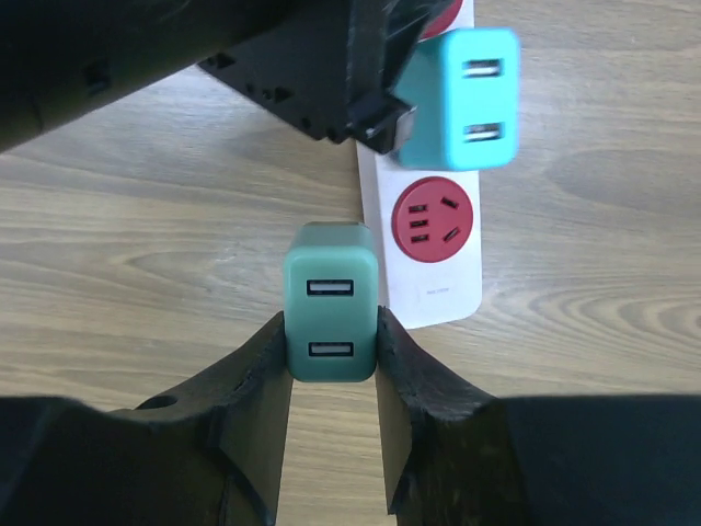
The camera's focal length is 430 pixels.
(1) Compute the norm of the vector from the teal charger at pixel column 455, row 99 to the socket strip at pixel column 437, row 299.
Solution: 0.100 metres
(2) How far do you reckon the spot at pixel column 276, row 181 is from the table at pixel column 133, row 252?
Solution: 0.089 metres
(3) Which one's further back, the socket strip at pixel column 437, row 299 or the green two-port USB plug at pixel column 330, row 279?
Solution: the socket strip
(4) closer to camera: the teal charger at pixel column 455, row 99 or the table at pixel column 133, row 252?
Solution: the teal charger
